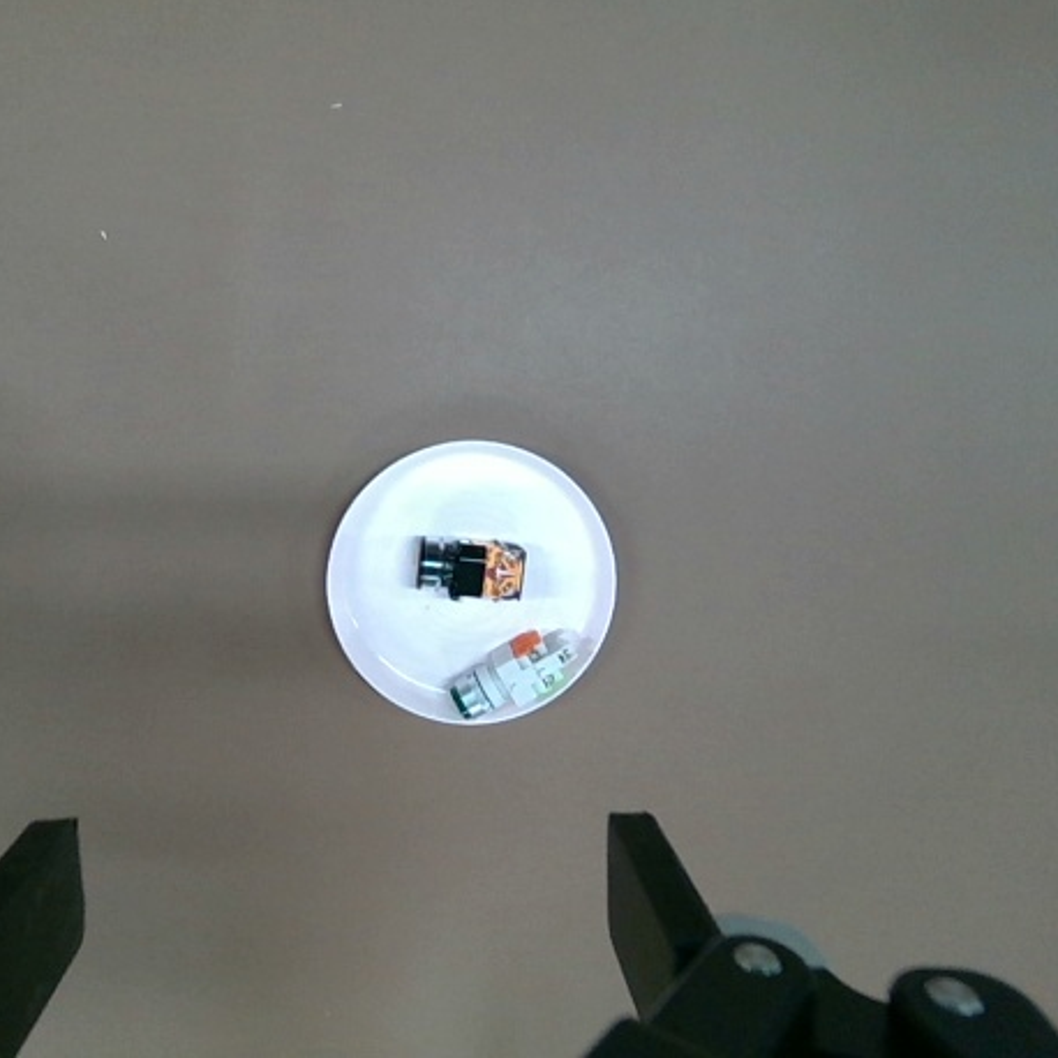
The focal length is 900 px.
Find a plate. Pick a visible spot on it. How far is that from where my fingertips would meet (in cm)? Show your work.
Where the fingertips would meet: at (343, 832), depth ≈ 16.4 cm
Plate: at (410, 641), depth ≈ 59.2 cm
Ahead = object depth − fingertip depth = 59.2 − 16.4 = 42.8 cm
Right of the fingertips ≈ 1.6 cm
Down from the fingertips ≈ 2.9 cm
Total distance = √(ahead² + right² + down²) = √(42.8² + 1.6² + 2.9²) = 42.9 cm
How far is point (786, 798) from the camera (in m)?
0.603
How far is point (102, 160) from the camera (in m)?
0.561
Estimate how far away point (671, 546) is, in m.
0.585
